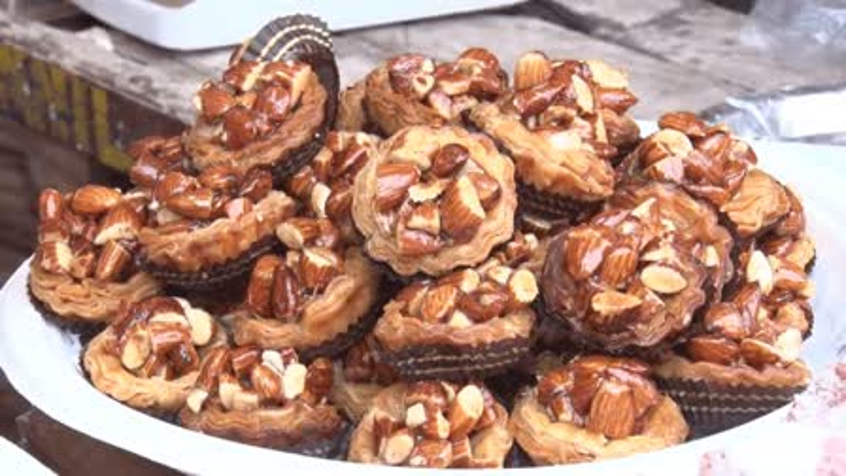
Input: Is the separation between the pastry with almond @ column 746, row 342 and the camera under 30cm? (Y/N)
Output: N
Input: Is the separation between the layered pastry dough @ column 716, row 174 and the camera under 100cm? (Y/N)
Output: Y
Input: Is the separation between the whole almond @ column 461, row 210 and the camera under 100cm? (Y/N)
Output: Y
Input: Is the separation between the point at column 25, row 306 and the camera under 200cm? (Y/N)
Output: Y
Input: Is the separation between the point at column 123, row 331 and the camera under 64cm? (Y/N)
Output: N
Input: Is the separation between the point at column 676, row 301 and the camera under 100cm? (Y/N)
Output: Y
